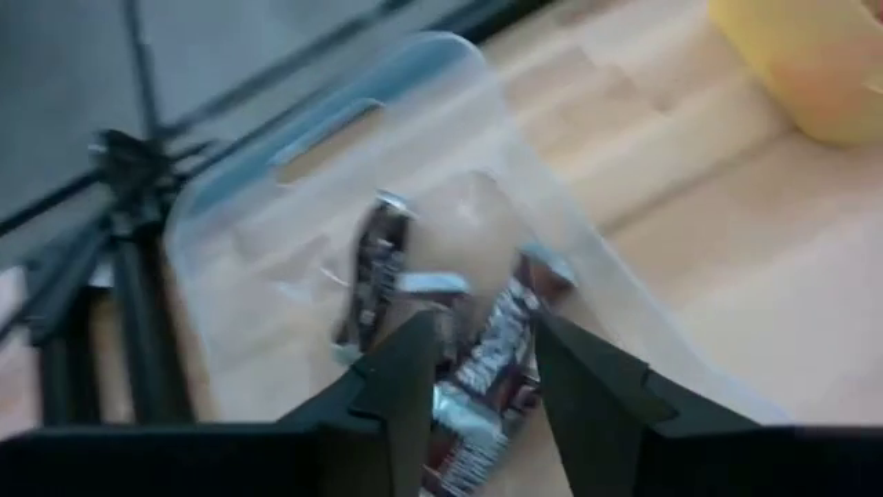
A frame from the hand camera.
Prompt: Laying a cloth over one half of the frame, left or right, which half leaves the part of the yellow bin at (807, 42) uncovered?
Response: left

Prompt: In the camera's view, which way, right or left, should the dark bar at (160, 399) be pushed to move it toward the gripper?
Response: right

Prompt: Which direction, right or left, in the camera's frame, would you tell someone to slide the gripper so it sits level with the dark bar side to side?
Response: left

